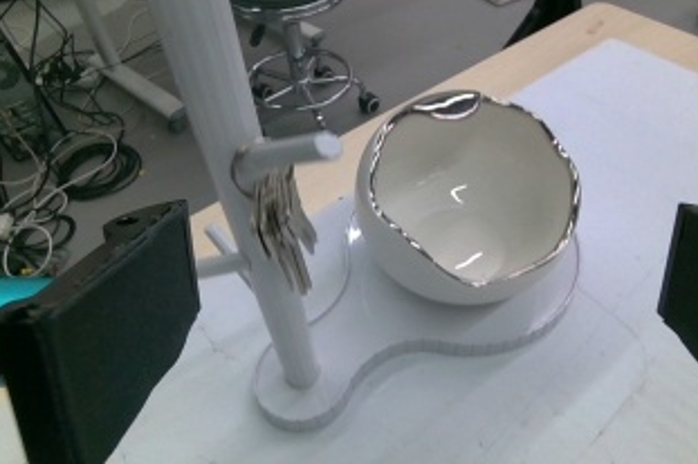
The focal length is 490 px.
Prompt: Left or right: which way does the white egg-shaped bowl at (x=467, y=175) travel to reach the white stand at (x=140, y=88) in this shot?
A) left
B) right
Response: A)

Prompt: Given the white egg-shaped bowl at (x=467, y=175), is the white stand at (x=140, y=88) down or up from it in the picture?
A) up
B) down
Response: A)

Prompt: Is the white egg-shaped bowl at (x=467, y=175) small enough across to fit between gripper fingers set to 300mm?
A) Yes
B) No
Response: A)

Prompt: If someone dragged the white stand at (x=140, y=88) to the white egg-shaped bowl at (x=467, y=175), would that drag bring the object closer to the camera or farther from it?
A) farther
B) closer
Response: B)

